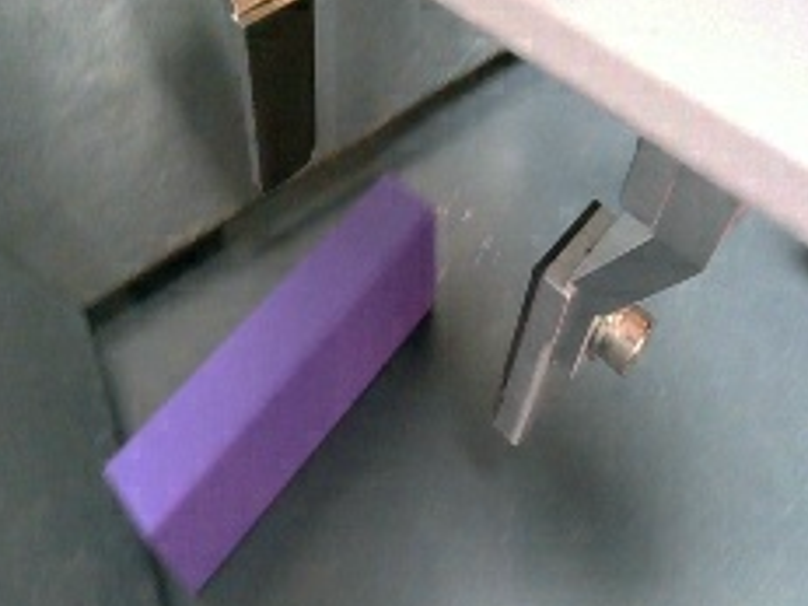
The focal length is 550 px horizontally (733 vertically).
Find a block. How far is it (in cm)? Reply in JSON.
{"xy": [208, 467], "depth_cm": 12.8}
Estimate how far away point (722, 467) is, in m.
0.15
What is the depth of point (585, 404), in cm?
15.9
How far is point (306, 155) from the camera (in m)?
0.19
